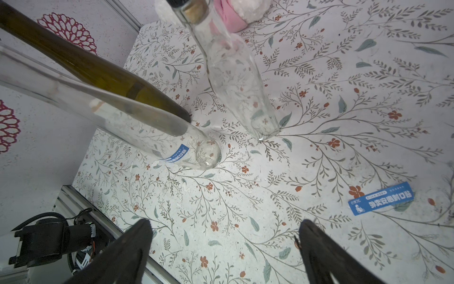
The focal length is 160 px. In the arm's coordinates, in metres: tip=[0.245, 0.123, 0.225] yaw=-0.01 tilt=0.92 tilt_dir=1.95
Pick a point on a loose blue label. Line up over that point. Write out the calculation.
Loose blue label: pixel (382, 199)
Spot straight below the gripper: (281, 213)
Offset right in the picture: about 0.142 m
Offset up in the picture: about 0.022 m
Picture right, in the arm's axes = (cos(yaw), sin(yaw)) = (cos(-0.01), sin(-0.01)) = (1.000, -0.010)
Picture up, in the arm's axes = (-sin(yaw), cos(yaw)) = (0.010, 1.000)
Move = offset right * picture right + offset up * picture up = 0.142 * (1.000, -0.010) + 0.022 * (0.010, 1.000) = (0.142, 0.021) m
Target = tip + move = (0.245, 0.123) + (0.142, 0.021) = (0.387, 0.144) m
Distance to move = sqrt(0.142^2 + 0.021^2) = 0.144 m
Lined up before the move (within 0.02 m)? 0.144 >= 0.02, so no
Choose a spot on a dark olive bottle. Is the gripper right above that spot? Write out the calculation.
Dark olive bottle: pixel (98, 71)
Spot straight below the gripper: (281, 213)
Offset right in the picture: about -0.230 m
Offset up in the picture: about 0.199 m
Picture right, in the arm's axes = (cos(yaw), sin(yaw)) = (cos(-0.01), sin(-0.01)) = (1.000, -0.010)
Picture up, in the arm's axes = (-sin(yaw), cos(yaw)) = (0.010, 1.000)
Move = offset right * picture right + offset up * picture up = -0.230 * (1.000, -0.010) + 0.199 * (0.010, 1.000) = (-0.228, 0.201) m
Target = tip + move = (0.245, 0.123) + (-0.228, 0.201) = (0.017, 0.324) m
Distance to move = sqrt((-0.228)^2 + 0.201^2) = 0.304 m
Lined up (within 0.02 m)? 0.304 >= 0.02, so no
